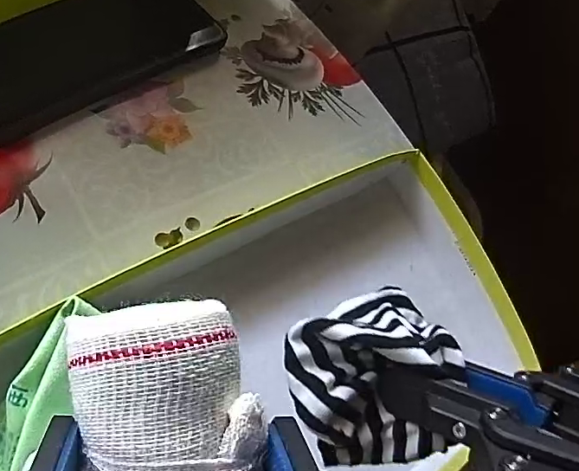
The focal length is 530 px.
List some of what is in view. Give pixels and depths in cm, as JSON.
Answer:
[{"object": "black phone", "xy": [86, 54], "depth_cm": 27.0}, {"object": "shallow yellow-green box lid", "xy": [475, 253], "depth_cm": 30.2}]

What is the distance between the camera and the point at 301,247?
281 millimetres

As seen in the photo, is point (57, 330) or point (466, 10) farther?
point (466, 10)

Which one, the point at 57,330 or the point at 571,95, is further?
the point at 571,95

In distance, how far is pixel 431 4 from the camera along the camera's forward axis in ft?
2.224

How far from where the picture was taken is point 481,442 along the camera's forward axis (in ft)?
0.493

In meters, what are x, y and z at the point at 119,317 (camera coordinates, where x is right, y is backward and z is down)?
(-0.034, -0.102, 0.016)

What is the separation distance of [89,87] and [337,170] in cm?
15.0

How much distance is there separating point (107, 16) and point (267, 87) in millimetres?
107

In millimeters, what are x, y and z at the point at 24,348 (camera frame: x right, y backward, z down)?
(-98, -178, 42)

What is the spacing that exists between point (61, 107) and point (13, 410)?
0.520ft

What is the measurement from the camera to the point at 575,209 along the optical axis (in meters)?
0.861

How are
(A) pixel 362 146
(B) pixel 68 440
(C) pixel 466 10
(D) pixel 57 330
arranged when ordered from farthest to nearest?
(C) pixel 466 10 > (A) pixel 362 146 > (D) pixel 57 330 > (B) pixel 68 440

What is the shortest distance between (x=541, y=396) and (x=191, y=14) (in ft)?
0.936

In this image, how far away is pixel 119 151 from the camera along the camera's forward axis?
263mm

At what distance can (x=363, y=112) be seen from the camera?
0.351m

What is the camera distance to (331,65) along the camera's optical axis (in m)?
0.359

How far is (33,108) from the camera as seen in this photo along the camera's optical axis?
243 mm
